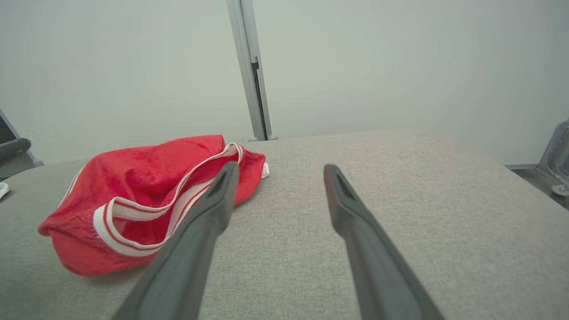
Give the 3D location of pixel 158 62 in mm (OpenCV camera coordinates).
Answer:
(-386, -291, 661)

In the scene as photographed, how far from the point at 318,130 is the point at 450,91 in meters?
0.416

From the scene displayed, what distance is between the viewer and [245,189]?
27.5 cm

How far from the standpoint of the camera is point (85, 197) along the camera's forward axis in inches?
8.02

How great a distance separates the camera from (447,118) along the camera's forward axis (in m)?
0.692

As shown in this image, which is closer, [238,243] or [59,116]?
[238,243]

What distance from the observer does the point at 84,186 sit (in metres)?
0.209

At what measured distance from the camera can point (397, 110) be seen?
692 millimetres

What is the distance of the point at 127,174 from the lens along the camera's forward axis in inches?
8.96

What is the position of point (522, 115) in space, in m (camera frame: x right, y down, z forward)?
(0.776, -0.136, 0.667)

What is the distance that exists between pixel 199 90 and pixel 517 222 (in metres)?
0.760

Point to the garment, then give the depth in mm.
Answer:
(146,191), 236 mm

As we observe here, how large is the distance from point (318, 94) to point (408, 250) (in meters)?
0.558

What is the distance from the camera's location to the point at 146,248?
19.8 cm

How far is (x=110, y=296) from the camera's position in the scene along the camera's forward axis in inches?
7.72

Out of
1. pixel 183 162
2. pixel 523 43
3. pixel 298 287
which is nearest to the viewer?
pixel 298 287

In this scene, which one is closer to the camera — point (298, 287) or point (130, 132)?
point (298, 287)

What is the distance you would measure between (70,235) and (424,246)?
326 mm
